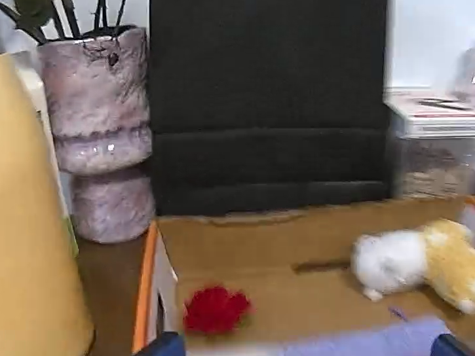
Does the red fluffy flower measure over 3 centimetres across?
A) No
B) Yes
B
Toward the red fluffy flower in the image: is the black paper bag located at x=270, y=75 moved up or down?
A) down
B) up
A
